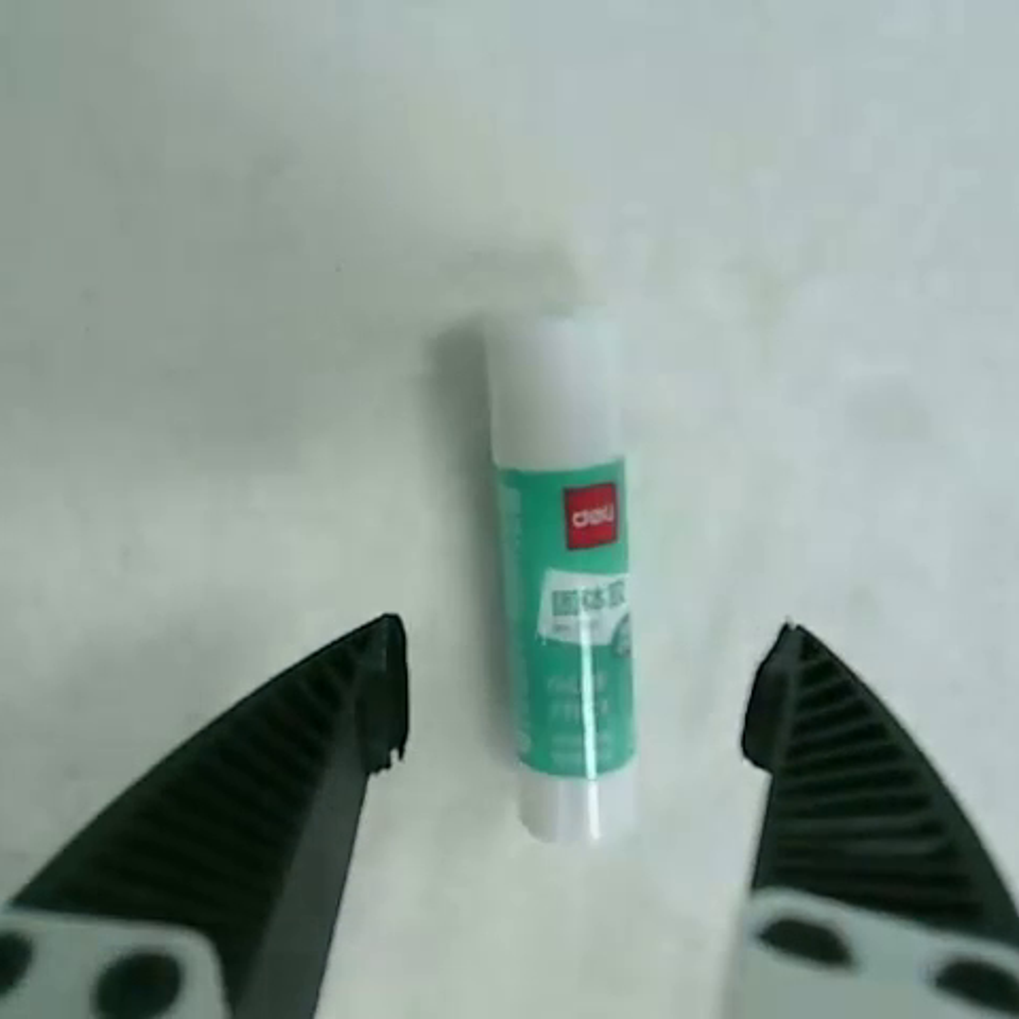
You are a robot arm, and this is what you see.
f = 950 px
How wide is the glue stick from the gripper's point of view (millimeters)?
20 millimeters

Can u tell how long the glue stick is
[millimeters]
92 millimeters

